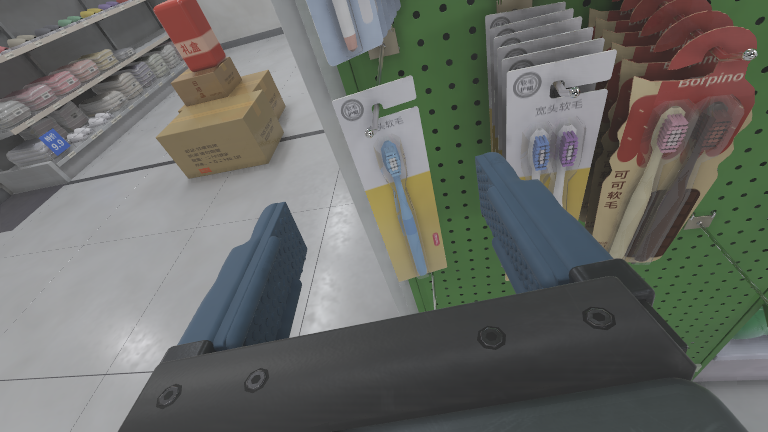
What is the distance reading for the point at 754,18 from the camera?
1.005 ft

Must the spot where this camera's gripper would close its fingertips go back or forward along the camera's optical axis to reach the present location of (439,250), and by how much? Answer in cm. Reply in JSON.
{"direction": "forward", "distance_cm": 22.6}

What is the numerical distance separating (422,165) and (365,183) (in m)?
0.052

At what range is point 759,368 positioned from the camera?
2.613 ft

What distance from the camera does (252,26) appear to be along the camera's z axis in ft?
15.976

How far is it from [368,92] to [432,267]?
8.86 inches

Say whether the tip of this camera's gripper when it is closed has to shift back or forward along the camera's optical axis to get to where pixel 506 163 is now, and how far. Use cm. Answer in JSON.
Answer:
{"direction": "back", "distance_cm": 2.4}

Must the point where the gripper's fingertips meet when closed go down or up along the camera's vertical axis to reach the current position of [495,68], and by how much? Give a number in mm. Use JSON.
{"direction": "up", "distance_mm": 109}

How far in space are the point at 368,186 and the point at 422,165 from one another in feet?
0.165

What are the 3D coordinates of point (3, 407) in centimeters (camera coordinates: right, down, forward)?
(-149.8, 75.4, 134.3)

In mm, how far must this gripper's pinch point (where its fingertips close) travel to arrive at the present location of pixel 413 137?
137

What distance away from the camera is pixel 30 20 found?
10.734 ft

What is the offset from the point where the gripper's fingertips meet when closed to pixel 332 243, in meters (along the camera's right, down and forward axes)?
(-0.235, 0.130, 1.400)

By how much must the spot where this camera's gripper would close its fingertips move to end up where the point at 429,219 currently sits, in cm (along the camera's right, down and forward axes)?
(4.5, 0.8, 18.9)

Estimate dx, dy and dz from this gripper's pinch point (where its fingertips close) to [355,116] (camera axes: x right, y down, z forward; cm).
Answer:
(-2.2, -6.9, 10.0)

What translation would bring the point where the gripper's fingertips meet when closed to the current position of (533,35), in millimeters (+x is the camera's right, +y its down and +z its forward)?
(107, -126, 93)

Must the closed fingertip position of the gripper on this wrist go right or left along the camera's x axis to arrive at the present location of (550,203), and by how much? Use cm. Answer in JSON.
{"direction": "right", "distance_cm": 4.9}

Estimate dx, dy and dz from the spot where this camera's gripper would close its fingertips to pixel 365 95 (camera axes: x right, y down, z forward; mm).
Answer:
(-14, -82, 90)

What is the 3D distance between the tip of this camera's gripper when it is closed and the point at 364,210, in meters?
0.389

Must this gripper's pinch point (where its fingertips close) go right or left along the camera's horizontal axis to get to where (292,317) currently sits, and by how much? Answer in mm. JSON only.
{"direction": "left", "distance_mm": 34}
